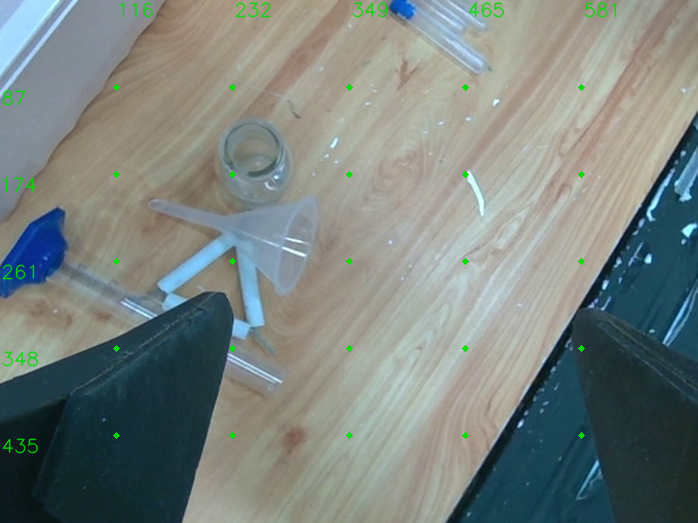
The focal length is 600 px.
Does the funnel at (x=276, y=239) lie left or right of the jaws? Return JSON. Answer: {"estimate": "left"}
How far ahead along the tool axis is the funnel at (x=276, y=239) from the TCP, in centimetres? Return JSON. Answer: {"estimate_cm": 16.0}
